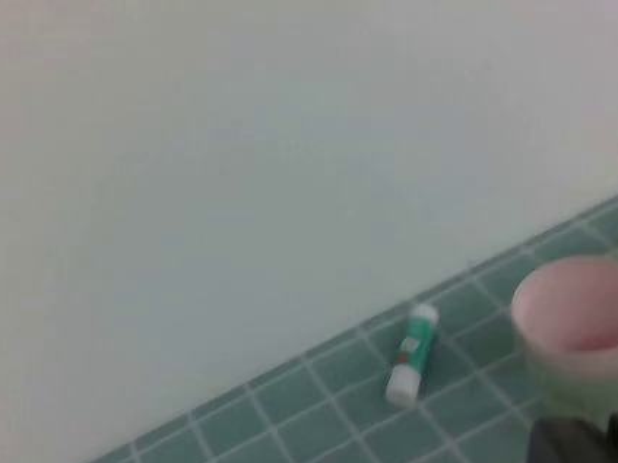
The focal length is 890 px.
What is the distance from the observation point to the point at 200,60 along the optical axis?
517 mm

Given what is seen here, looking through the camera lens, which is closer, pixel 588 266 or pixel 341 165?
pixel 588 266

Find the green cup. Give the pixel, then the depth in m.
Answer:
[585, 384], 0.500 m

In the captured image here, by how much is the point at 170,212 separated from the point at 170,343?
0.366 feet

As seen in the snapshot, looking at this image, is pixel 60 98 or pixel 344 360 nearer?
pixel 60 98

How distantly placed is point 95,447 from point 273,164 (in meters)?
0.258

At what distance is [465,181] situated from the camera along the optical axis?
658 millimetres

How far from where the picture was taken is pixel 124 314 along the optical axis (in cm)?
59.6

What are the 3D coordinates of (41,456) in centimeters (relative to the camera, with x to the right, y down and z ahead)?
(-19.5, 16.4, 63.7)

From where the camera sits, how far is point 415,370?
0.622 m

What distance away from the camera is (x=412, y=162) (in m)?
0.627

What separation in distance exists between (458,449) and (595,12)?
0.307 metres

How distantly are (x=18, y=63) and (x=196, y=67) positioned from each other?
0.101 metres

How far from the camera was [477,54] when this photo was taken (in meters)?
0.599

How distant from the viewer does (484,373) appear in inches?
24.55

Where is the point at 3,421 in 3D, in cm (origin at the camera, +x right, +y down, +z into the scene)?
(-21.1, 13.2, 60.4)

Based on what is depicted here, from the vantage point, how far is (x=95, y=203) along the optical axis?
540 mm

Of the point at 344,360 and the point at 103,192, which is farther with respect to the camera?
the point at 344,360
